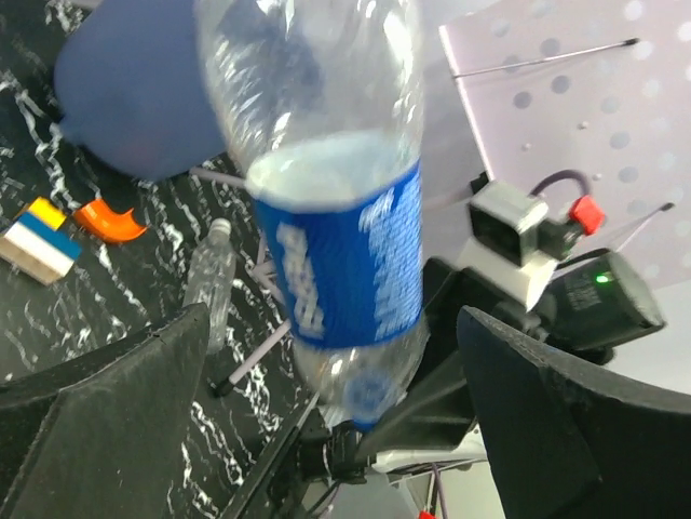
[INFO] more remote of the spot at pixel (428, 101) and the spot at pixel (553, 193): the spot at pixel (428, 101)
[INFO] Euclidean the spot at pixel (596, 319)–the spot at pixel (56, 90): 60.9 cm
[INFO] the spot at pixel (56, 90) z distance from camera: 50.2 cm
